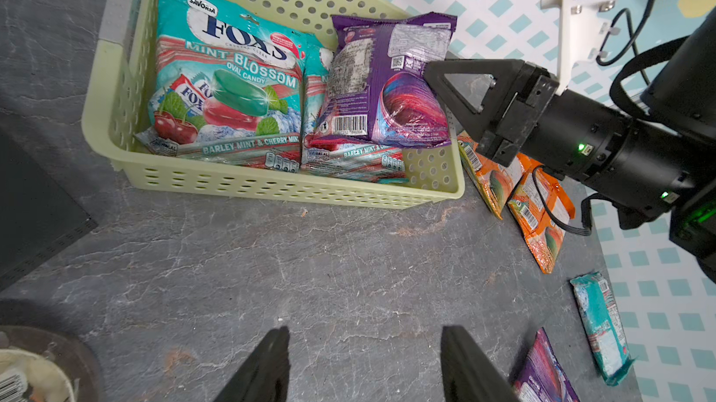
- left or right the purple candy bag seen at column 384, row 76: right
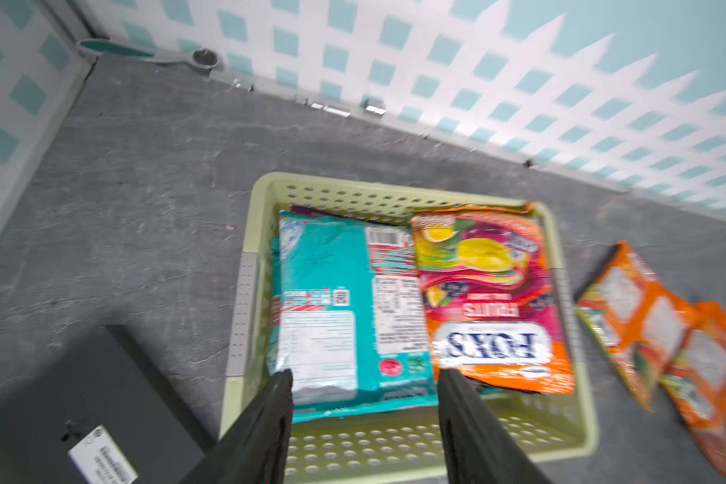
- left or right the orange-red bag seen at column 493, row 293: right
